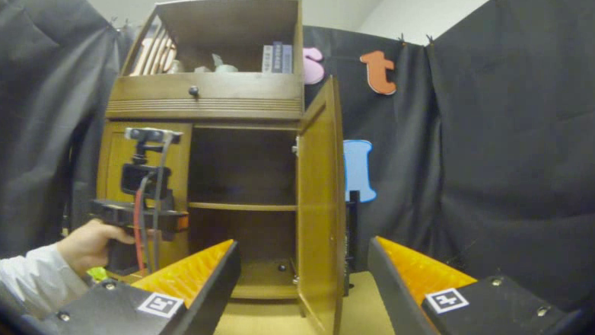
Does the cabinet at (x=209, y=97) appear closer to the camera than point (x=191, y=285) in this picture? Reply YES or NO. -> NO
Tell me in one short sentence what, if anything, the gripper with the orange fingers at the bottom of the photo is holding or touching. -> The gripper's jaws are open and it isn't holding anything.
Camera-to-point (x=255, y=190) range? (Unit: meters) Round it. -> 0.84
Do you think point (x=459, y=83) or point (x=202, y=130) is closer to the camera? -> point (x=202, y=130)
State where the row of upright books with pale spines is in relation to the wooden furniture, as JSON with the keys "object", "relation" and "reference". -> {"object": "upright books with pale spines", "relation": "in", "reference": "open top compartment of the wooden cabinet"}
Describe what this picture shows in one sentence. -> A wide-angle view past two orange gripper fingers shows a brown wooden cabinet with one door open, a person's hand holding a camera-topped device at the left, and dark fabric hung behind with colourful letter shapes on it.
